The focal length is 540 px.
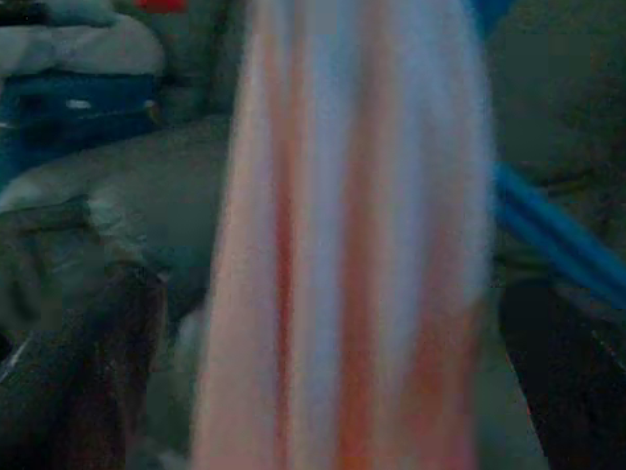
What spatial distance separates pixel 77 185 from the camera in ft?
2.787

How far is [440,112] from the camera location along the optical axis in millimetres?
97

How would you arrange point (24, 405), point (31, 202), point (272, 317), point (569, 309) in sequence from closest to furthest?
point (24, 405) < point (569, 309) < point (272, 317) < point (31, 202)

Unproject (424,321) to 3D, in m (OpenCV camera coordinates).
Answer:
(0.020, 0.015, 0.093)

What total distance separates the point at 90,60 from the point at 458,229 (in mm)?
1062

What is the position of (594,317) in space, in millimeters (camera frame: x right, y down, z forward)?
(41, 12, 77)

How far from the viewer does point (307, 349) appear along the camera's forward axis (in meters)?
0.095

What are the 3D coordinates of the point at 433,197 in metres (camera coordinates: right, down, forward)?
(0.021, -0.007, 0.096)

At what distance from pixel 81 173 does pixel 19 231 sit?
0.488ft

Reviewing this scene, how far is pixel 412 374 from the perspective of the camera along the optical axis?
9.3 cm

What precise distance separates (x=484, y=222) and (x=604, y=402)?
0.121ft

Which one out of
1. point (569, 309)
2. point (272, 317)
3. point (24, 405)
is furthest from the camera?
point (272, 317)

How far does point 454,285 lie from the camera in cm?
9.4

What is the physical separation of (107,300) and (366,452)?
5.2 centimetres

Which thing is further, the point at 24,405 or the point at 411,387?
the point at 411,387

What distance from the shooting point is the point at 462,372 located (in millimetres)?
95

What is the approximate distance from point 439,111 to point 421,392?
0.051 m

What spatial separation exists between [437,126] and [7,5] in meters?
0.488

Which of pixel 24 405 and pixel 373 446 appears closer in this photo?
pixel 24 405

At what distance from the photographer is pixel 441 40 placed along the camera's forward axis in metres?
0.097

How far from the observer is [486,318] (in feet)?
0.314

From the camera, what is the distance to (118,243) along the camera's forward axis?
0.783m

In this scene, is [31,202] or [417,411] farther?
[31,202]
